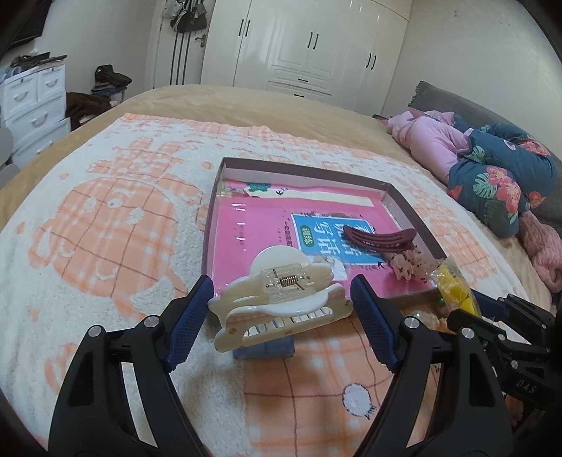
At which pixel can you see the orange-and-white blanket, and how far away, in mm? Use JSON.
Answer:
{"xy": [105, 228], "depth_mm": 192}

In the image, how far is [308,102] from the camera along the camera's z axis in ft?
4.357

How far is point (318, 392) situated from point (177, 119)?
25.69 inches

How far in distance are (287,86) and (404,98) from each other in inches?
58.08

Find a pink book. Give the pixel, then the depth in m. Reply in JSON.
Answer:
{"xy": [253, 231], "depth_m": 0.249}

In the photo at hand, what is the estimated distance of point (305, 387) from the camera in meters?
0.128

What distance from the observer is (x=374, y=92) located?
229.8cm

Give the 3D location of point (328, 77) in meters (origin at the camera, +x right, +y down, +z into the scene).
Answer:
(0.580, -1.785, 2.157)

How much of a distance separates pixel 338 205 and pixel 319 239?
0.321ft

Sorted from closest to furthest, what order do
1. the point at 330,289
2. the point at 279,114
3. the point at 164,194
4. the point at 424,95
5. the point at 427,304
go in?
the point at 330,289 → the point at 427,304 → the point at 164,194 → the point at 279,114 → the point at 424,95

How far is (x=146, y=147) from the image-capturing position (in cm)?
35.0

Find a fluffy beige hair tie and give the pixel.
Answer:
[407, 265]

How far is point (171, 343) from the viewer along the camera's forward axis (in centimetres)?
6.2

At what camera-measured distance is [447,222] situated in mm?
397

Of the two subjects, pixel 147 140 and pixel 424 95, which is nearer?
pixel 147 140

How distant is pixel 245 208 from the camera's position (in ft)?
0.908

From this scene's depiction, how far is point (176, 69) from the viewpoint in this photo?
2189mm

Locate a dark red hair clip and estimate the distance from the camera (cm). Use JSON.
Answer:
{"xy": [379, 238], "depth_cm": 26.7}

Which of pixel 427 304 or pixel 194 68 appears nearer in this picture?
pixel 427 304

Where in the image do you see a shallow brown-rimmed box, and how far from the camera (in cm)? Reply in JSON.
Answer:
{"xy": [228, 163], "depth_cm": 30.3}

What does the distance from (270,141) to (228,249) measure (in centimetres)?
33.5

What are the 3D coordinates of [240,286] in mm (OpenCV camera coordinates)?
(-18, 27, 91)
